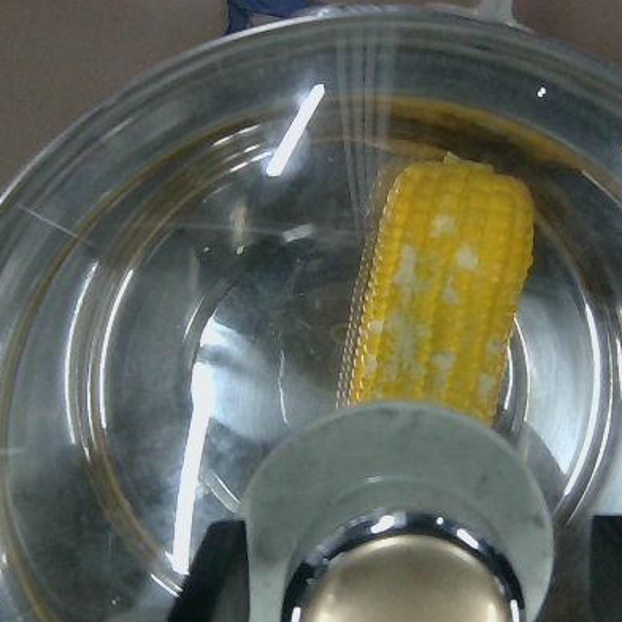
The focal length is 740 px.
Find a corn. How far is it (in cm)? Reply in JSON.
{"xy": [451, 256], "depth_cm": 22.2}
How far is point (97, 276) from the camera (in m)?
0.22
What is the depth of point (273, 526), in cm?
14.6
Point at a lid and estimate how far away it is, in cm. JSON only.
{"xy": [138, 329], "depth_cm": 25.5}
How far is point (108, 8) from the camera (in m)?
0.30
